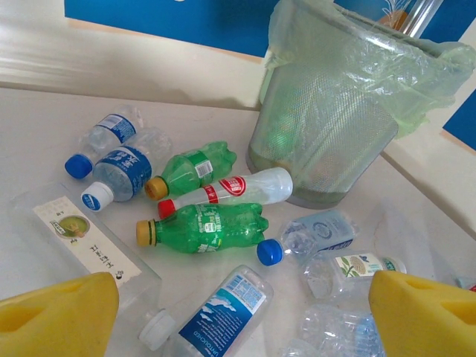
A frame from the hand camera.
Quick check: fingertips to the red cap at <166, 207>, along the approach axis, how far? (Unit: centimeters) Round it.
around 25 cm
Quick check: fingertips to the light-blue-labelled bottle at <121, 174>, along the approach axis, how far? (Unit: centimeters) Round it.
around 26 cm
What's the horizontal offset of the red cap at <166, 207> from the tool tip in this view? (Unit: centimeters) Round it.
left: 10 cm
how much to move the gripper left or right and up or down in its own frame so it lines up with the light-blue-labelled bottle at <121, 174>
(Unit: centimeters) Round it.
left: 15 cm and down: 8 cm
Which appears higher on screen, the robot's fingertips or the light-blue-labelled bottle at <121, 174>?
the light-blue-labelled bottle at <121, 174>
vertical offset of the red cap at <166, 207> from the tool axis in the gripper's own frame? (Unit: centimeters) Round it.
down: 13 cm
